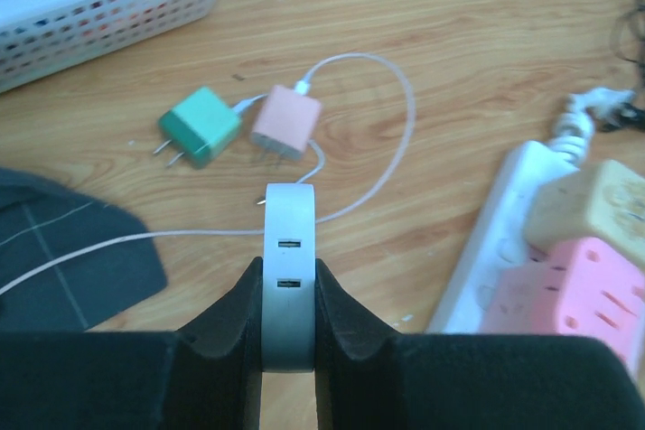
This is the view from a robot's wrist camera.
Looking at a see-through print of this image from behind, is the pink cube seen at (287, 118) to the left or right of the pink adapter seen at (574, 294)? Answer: Right
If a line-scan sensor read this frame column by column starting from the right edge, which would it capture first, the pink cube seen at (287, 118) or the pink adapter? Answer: The pink adapter
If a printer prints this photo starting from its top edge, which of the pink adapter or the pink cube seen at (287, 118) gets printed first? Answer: The pink cube
